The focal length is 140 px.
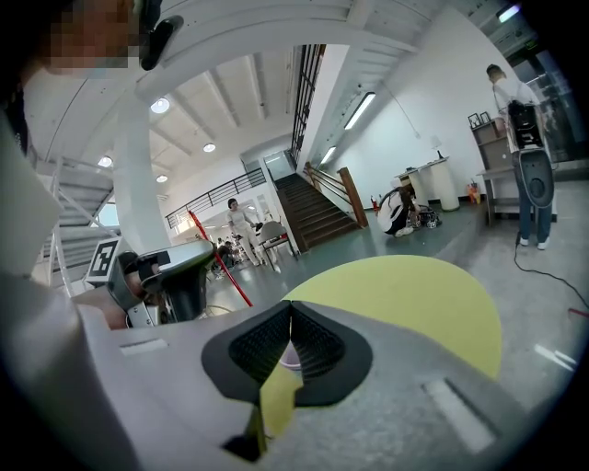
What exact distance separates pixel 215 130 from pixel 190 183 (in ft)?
9.652

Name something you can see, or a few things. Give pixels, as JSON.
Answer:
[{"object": "stick", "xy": [221, 262]}]

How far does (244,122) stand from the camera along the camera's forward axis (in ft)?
18.699

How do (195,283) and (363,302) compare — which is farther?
(363,302)

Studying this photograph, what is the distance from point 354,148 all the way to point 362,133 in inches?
22.16

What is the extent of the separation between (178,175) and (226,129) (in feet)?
11.331

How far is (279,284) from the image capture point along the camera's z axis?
1.735 meters

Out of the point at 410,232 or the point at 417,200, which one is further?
the point at 417,200

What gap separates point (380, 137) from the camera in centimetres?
243.0

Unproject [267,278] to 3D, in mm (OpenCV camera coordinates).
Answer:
(-416, 733, 2093)

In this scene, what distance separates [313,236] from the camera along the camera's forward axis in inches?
113.65

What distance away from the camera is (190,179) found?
19.083ft

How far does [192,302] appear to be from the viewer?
0.565 ft

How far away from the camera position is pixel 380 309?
0.278 meters

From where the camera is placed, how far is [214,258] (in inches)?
7.35

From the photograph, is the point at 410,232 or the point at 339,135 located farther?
the point at 339,135

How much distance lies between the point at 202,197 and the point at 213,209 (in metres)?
0.929

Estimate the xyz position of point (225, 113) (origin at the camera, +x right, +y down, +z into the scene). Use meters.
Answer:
(-3.023, -5.192, 4.621)
